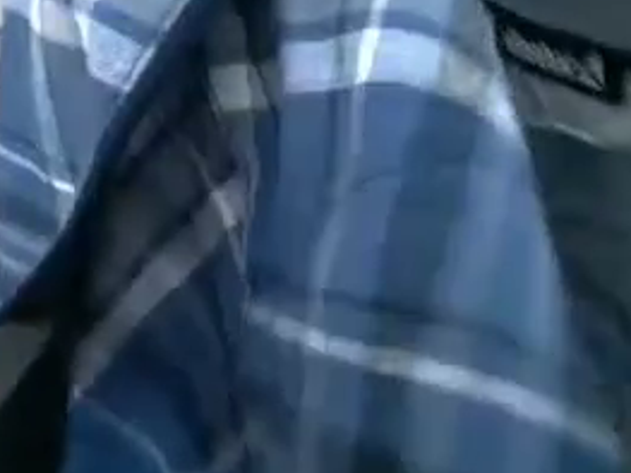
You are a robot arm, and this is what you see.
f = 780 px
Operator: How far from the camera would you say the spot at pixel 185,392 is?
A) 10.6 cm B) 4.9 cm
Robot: A
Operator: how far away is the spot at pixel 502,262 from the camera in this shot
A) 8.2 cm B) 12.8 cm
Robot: A
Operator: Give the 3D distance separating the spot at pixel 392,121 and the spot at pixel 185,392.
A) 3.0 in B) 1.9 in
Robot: B
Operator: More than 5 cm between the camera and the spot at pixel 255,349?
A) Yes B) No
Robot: A
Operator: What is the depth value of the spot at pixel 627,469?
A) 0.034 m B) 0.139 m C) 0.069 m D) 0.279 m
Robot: C
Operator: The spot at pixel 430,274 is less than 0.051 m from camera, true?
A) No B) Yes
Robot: A
